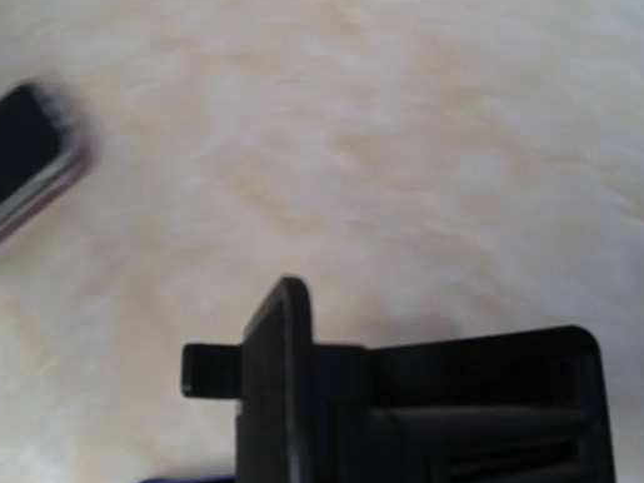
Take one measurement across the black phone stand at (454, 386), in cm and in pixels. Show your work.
Actual size ≈ 11.6 cm
Opposite edges: (183, 386), (603, 386)
Apparent size = 603 - 183 = 420 px
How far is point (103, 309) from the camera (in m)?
0.32
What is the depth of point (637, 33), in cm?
30.7
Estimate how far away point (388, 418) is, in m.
0.11
